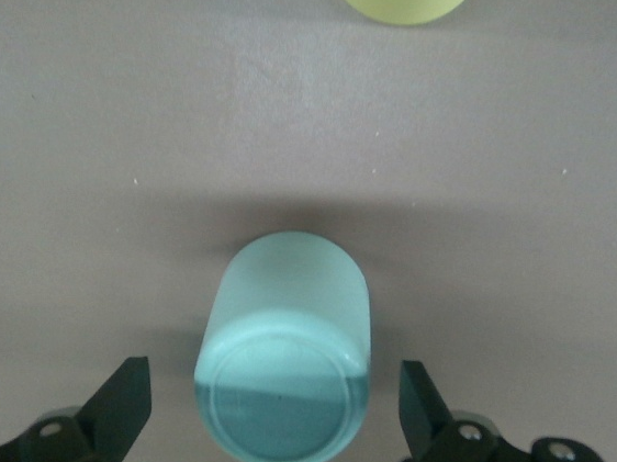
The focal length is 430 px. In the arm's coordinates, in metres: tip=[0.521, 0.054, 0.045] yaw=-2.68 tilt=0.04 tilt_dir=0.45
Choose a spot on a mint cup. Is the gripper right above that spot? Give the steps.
Mint cup: at (284, 358)
Where the gripper would land: (278, 371)
Error right in the image ≈ 0.005 m
Error up in the image ≈ 0.022 m
Image right, in the arm's axes = (cos(yaw), sin(yaw)) = (cos(-2.68), sin(-2.68)) = (-0.895, -0.445)
Image up, in the arm's axes = (-sin(yaw), cos(yaw)) = (0.445, -0.895)
Move = error right × image right + error up × image up = 0.005 × (-0.895, -0.445) + 0.022 × (0.445, -0.895) = (0.005, -0.022) m
Goal = tip + move = (0.521, 0.054) + (0.005, -0.022) = (0.526, 0.032) m
Length of the move = √(0.005² + (-0.022)²) = 0.023 m
Lined up (within 0.02 m)? 0.023 ≥ 0.02, so no
